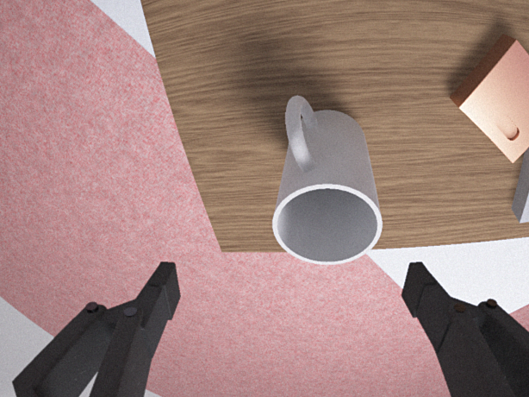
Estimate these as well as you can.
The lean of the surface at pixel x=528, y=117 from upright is 90 deg.
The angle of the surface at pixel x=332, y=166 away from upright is 0 deg.
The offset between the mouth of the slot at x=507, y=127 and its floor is 5 mm.
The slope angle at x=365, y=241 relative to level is 89 deg.
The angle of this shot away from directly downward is 40 deg.
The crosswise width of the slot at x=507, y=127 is 15 mm.
